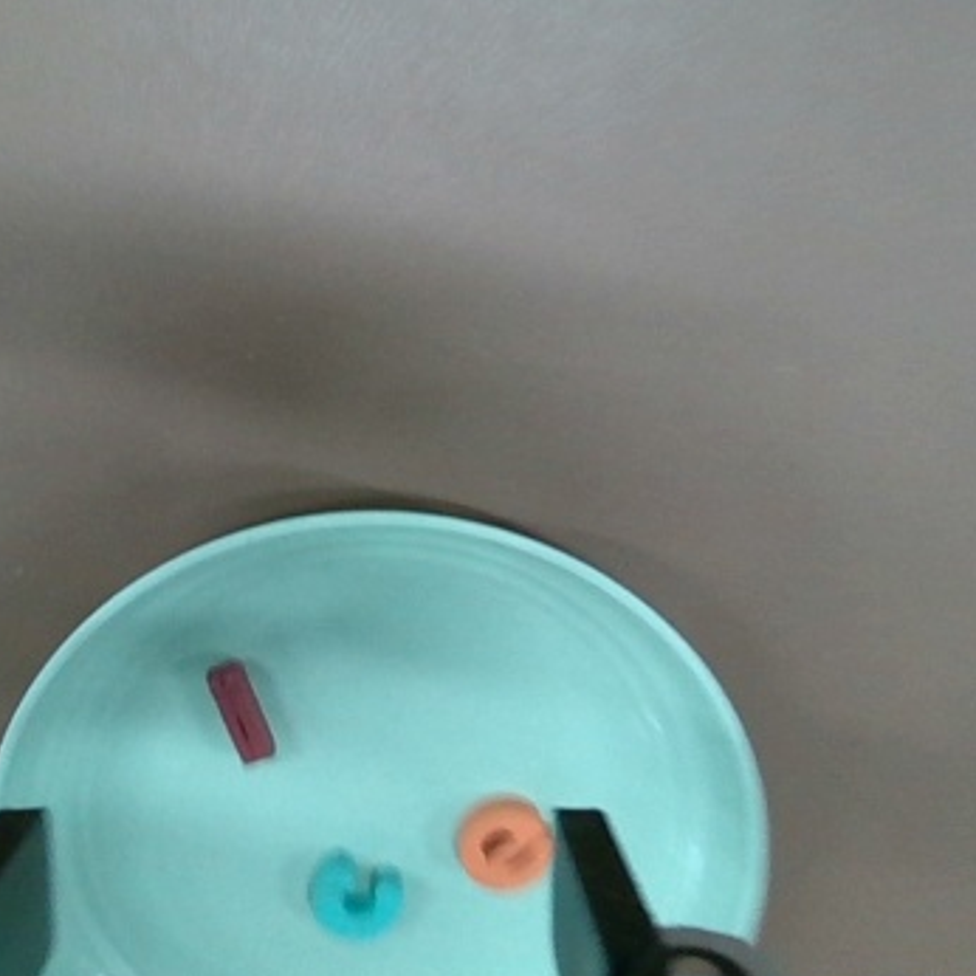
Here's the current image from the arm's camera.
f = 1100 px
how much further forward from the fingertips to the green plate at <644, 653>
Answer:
Approximately 10.7 cm.
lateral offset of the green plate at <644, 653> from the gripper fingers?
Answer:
Right by 7.8 cm.
